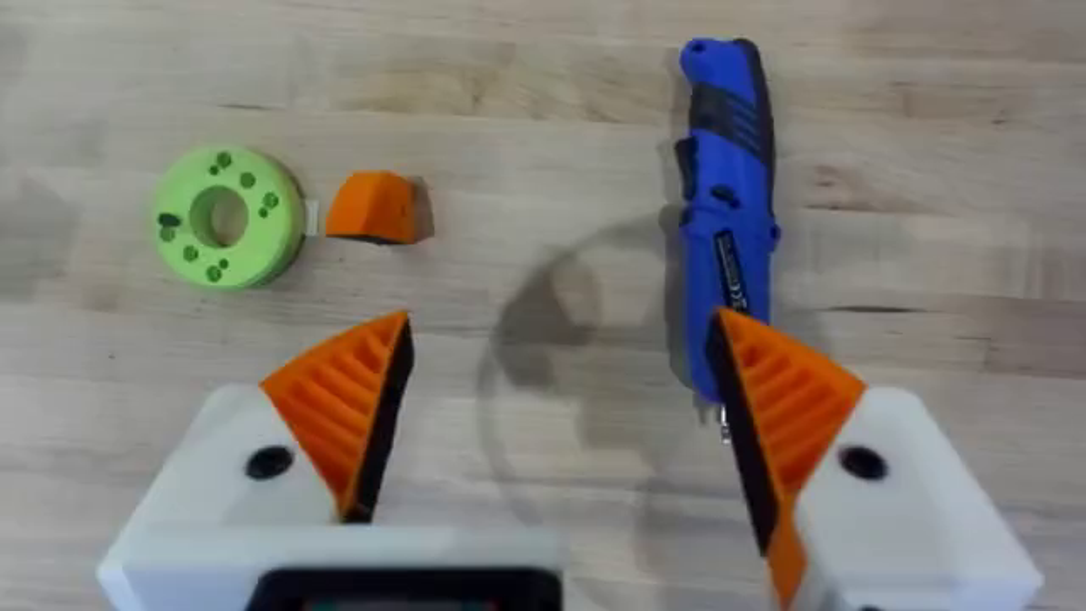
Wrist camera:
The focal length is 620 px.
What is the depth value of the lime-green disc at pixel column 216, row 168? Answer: Roughly 14.9 in.
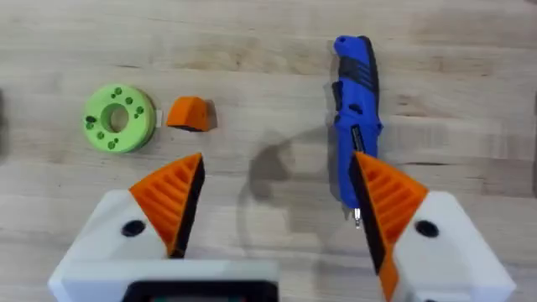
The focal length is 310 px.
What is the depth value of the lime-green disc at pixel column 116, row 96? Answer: Roughly 15.4 in.
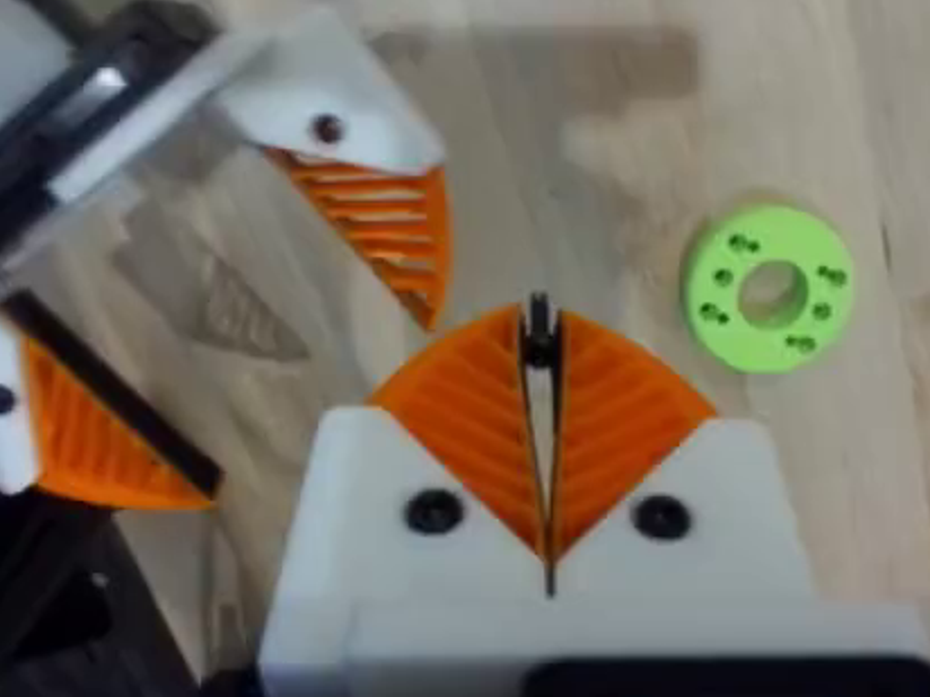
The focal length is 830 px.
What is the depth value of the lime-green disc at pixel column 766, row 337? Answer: Roughly 17.0 in.
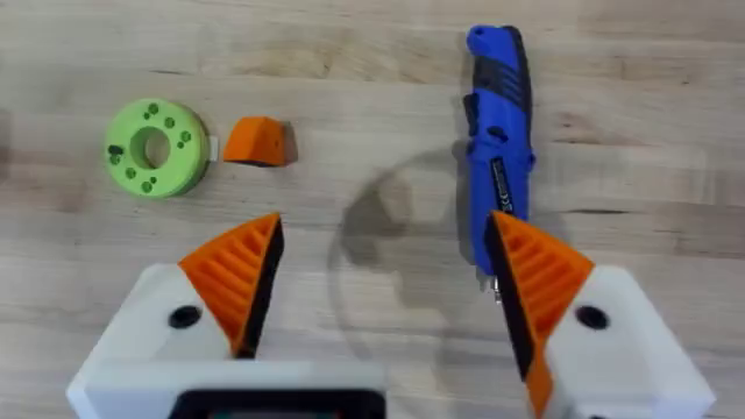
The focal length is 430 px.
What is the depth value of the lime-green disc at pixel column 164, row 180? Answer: Roughly 14.8 in.
